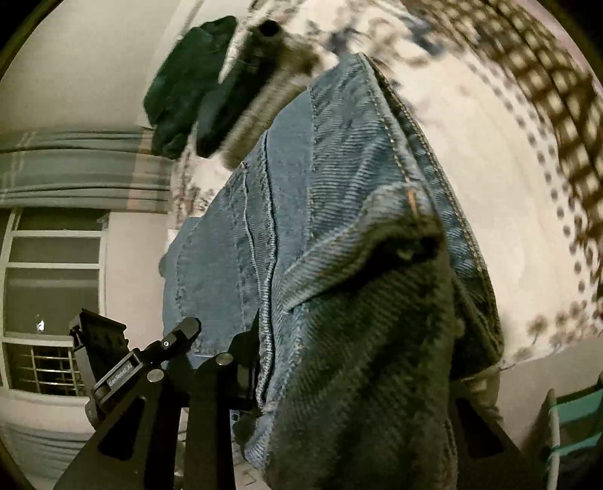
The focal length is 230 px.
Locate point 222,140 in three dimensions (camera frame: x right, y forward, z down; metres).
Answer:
(-0.158, 0.418, -0.237)

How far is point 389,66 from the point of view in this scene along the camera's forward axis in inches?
8.19

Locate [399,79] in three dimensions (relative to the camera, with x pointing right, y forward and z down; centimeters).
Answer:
(12.2, 20.3, -21.5)

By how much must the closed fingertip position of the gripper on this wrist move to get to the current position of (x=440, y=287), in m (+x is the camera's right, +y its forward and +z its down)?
(0.039, -0.073, -0.028)

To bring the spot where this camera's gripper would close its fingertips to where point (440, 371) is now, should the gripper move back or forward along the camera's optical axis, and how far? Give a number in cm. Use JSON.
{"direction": "back", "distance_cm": 8.2}

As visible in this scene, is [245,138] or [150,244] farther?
[150,244]

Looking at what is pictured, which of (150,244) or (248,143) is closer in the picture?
(248,143)

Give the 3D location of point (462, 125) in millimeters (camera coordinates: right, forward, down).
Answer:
(164, 161, -130)

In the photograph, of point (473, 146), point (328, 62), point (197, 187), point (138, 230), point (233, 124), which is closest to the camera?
point (473, 146)

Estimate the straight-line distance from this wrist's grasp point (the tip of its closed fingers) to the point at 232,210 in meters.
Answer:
0.094

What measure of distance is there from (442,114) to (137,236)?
1.865m

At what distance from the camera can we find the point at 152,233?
152.8cm

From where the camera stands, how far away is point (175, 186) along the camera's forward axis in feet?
4.066

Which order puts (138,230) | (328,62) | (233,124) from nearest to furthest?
(328,62)
(233,124)
(138,230)

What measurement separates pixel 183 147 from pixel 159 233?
73.7 centimetres

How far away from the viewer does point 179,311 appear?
192 mm

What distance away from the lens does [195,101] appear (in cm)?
90.7

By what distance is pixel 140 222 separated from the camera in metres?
1.480

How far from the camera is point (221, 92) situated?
1.130ft

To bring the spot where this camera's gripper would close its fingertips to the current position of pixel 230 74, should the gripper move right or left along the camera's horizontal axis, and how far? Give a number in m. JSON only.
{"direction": "left", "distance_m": 0.120}

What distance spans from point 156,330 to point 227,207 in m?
1.557

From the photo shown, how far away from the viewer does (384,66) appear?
21.3 cm

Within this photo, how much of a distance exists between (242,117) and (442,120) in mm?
345

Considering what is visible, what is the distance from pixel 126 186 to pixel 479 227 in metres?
1.980

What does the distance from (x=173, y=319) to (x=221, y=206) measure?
11.9 cm

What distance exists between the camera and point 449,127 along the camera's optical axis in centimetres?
17.3

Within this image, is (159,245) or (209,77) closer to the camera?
(209,77)
